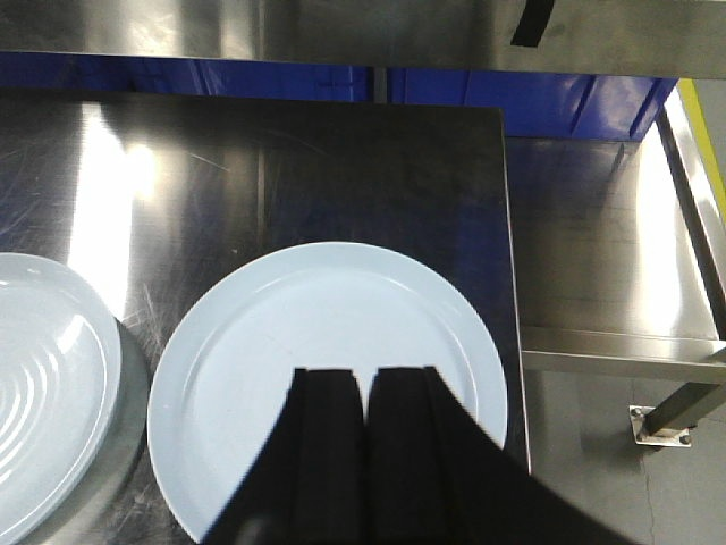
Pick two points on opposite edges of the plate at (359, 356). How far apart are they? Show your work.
Real size ≈ 18.3 cm
Opposite edges: (148, 424), (480, 319)
Size in the image = sqrt((480 - 148)^2 + (424 - 319)^2) = 348 px
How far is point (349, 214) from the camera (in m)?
0.386
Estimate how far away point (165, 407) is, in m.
0.294
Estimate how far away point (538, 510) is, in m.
0.069
